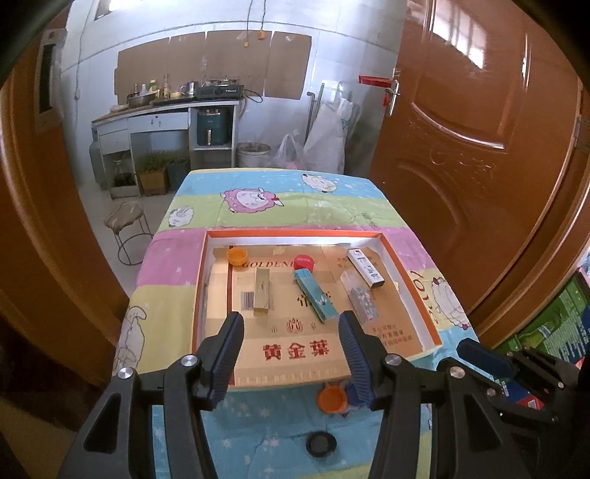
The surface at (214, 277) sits thirty centimetres from the camera.
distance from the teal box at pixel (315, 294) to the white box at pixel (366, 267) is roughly eleven centimetres
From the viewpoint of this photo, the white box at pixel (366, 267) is thirty-four centimetres away.
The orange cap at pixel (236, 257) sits thirty-two centimetres from the camera.
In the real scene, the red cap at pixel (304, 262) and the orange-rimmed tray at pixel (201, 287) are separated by fifteen centimetres, point to point.
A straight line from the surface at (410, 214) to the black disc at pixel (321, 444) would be eighty-five centimetres long.
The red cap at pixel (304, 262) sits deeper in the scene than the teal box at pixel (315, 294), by four centimetres.
